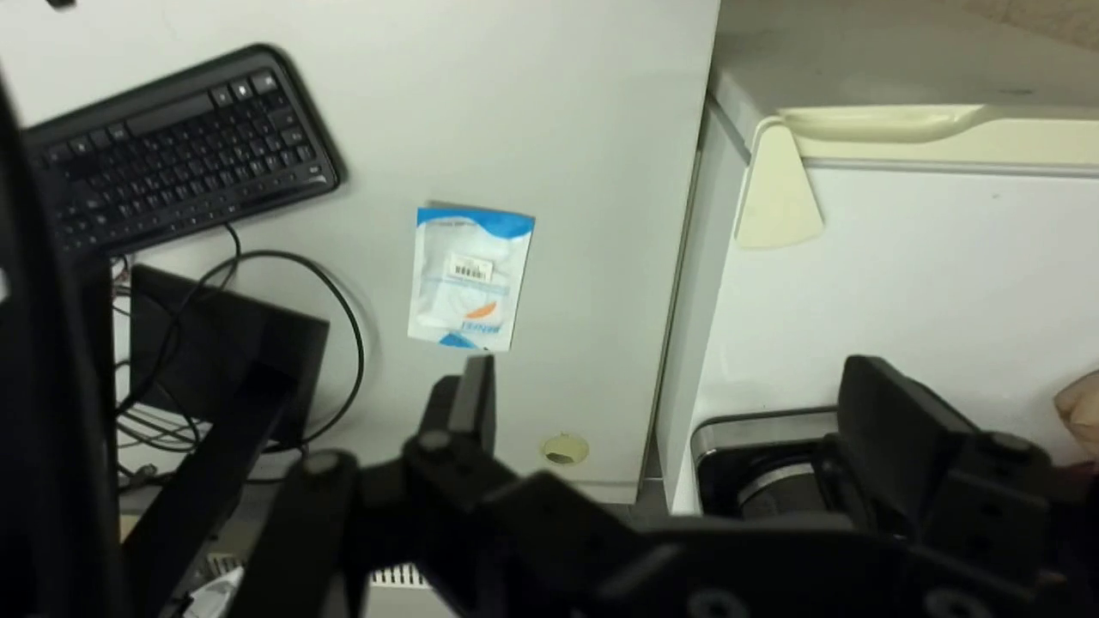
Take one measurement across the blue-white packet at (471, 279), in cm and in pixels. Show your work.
Actual size ≈ 13.6 cm
Edge pixels: (413, 271), (522, 286)
Size in pixels = √((522 - 413)² + (286 - 271)²) = 110 px
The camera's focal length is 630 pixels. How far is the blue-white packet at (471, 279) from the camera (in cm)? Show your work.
Distance = focal length · actual size / size in pixels = 630 · 13.6 / 110 = 77.9 cm
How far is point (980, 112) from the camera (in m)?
0.55
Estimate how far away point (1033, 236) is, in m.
0.57
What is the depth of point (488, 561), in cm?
9.7
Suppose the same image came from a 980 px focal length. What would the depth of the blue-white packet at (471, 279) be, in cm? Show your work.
Distance = focal length · actual size / size in pixels = 980 · 13.6 / 110 = 121.2 cm
